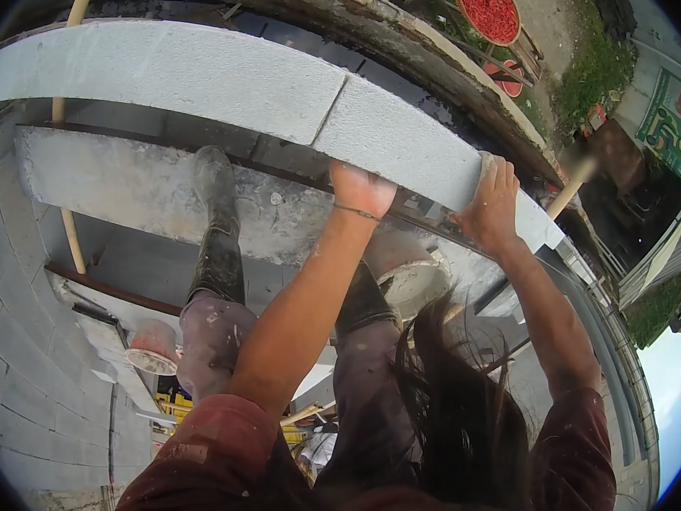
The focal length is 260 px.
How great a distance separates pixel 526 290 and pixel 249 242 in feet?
2.365

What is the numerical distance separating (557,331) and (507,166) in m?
0.254

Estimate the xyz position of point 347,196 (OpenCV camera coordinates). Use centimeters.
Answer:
(0.9, -7.5, 32.9)

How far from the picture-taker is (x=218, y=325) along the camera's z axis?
340mm

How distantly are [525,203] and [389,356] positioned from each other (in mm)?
401

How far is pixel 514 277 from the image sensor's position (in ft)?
1.059

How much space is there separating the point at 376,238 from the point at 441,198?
46.3cm

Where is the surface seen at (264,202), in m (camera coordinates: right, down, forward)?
(-0.207, -0.143, 0.683)

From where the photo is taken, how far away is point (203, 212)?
0.659 metres

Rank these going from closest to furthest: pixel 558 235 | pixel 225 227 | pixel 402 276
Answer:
pixel 225 227 → pixel 402 276 → pixel 558 235

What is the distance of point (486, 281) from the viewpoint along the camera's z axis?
1.165 metres

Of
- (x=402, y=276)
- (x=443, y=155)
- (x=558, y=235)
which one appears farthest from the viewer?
(x=558, y=235)

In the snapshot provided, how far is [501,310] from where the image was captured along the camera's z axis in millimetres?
1264

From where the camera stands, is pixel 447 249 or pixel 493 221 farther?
pixel 447 249

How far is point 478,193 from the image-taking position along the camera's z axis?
334mm

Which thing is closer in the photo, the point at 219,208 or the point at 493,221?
the point at 493,221

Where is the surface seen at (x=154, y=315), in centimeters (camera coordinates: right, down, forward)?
(-83.8, 27.2, 94.3)

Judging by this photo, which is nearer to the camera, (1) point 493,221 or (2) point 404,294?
(1) point 493,221

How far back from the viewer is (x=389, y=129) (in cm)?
27.9

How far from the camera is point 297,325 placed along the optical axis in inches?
11.70

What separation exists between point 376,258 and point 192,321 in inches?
22.20

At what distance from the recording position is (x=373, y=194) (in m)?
0.339

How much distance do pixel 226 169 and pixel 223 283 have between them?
0.289 metres
